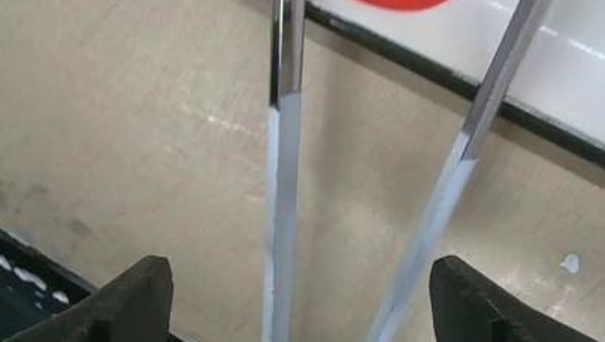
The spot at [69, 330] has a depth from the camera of 3.8in.
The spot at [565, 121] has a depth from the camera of 6.7in.
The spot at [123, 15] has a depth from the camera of 8.0in.
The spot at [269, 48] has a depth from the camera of 7.6in.
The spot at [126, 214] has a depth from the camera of 8.7in.
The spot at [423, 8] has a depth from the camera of 6.8in.
